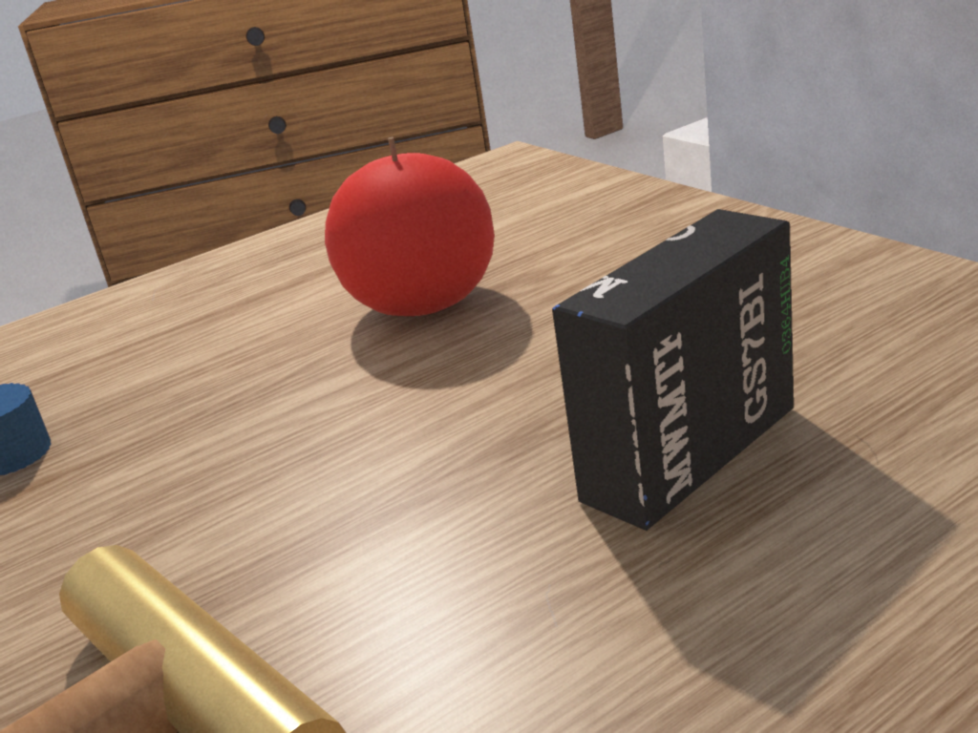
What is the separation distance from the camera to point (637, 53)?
377.7 cm

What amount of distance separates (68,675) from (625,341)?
18.9 cm

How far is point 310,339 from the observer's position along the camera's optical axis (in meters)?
0.497

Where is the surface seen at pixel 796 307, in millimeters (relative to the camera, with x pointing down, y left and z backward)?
(-24, -128, -452)

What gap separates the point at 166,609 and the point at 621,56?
3703 millimetres

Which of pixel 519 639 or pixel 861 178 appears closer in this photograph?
pixel 519 639

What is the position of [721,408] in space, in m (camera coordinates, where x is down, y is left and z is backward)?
(0.014, -0.075, -0.350)

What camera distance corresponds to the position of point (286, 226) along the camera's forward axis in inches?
25.15

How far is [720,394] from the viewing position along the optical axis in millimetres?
347

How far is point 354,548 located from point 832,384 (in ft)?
0.596

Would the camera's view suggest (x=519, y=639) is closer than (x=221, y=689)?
No

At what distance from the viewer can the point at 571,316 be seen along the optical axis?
0.317 metres

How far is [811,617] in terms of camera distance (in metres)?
0.294

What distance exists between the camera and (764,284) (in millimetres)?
350

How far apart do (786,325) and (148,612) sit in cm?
22.0

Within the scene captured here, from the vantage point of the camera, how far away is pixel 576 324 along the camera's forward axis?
31.7cm

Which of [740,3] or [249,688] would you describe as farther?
[740,3]
